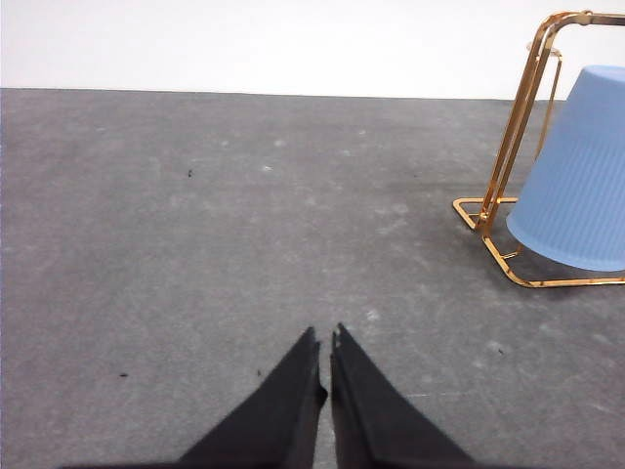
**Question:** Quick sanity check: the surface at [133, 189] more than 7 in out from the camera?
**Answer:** yep

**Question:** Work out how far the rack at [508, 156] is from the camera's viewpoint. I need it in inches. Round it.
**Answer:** roughly 13 in

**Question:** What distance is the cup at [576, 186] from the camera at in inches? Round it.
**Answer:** roughly 10 in

